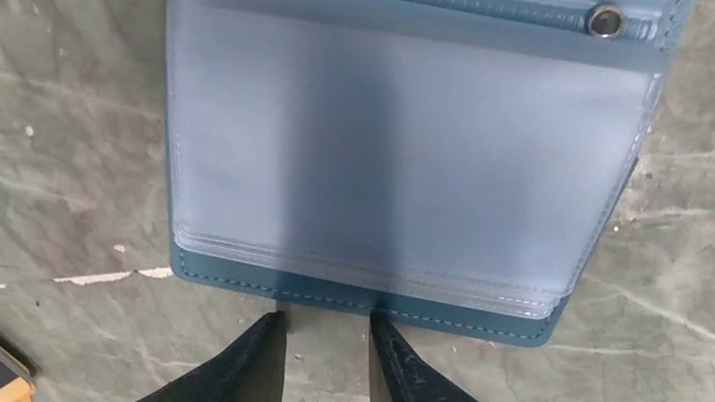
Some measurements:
(1) You're trying to reach the card holder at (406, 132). Move left or right? Answer in JSON.
Solution: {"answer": "right"}
(2) How far in front of the end effector tip, along its axis, is the card holder, in mm? Answer in JSON.
Solution: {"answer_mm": 13}
